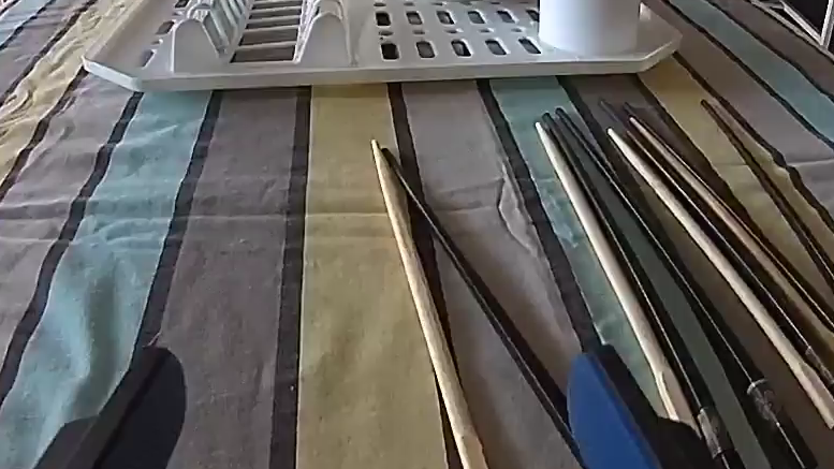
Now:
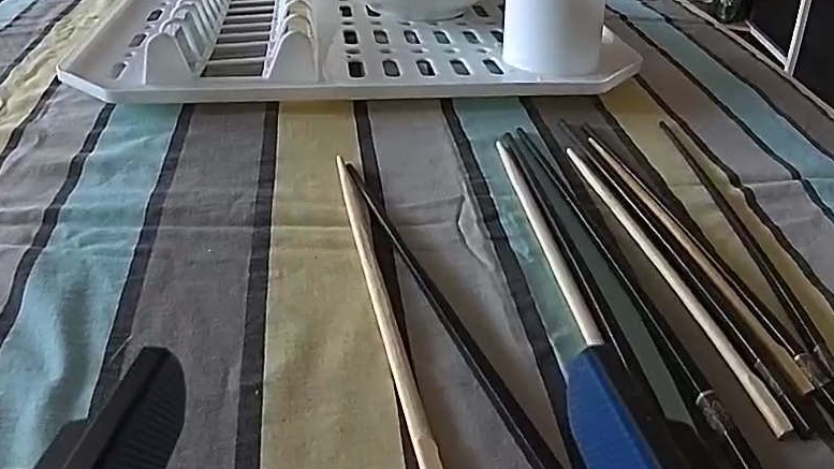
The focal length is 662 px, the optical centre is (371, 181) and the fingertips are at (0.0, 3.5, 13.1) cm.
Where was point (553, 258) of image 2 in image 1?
[597, 242]
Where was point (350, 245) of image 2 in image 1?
[387, 232]
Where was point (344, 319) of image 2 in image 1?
[382, 310]
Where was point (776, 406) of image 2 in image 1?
[828, 395]
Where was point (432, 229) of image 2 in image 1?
[471, 214]
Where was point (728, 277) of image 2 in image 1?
[776, 261]
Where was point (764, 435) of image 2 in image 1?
[817, 425]
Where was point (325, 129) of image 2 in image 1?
[359, 113]
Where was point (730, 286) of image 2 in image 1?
[779, 270]
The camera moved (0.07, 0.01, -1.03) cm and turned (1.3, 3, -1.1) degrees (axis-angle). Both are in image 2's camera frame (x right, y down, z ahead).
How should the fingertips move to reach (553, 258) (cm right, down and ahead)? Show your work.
Same point in image 1: (597, 242)
Lens distortion: small
Without the rotation = (597, 242) rotated by (-1.3, -3, 1.1) degrees = (558, 260)
Parallax in x = 558 − 553 = 5 px, too small to triangulate
Estimated depth ≈ 27.4 cm
Right of the camera ≈ 7.7 cm
Down from the camera ≈ 3.3 cm
From the fingertips = (right, down, depth) − fingertips = (7.7, 3.3, 27.4) − (0.0, 3.5, 13.1) = (7.7, -0.2, 14.3) cm
If I closed now, would that point be between the fingertips? no
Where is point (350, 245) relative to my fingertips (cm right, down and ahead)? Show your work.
Same point in image 1: (387, 232)
Lens distortion: small
Without the rotation = (387, 232) rotated by (-1.3, -3, 1.1) degrees = (351, 247)
Parallax in y = 247 − 245 = 2 px, too small to triangulate
Estimated depth ≈ 28.1 cm
Right of the camera = (x − centre x) × depth / focal length = (350 − 371) × 28.1 / 662 = -0.9 cm
Down from the camera = (y − centre y) × depth / focal length = (245 − 181) × 28.1 / 662 = 2.7 cm
From the fingertips = (right, down, depth) − fingertips = (-0.9, 2.7, 28.1) − (0.0, 3.5, 13.1) = (-0.9, -0.8, 15.0) cm
If I closed now, would that point be between the fingertips? no
